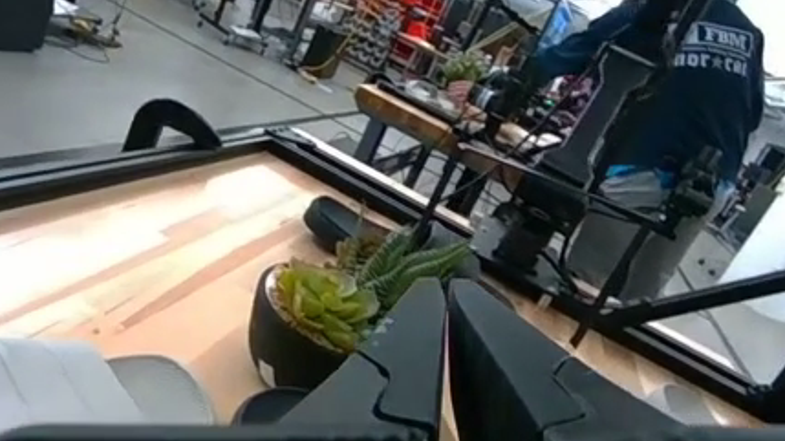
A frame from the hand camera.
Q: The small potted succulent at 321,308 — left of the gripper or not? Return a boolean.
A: True
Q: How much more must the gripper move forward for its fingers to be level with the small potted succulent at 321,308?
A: 8.3 in.
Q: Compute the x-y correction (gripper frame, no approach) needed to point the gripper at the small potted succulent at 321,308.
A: 2.3 in to the left, 4.7 in down.
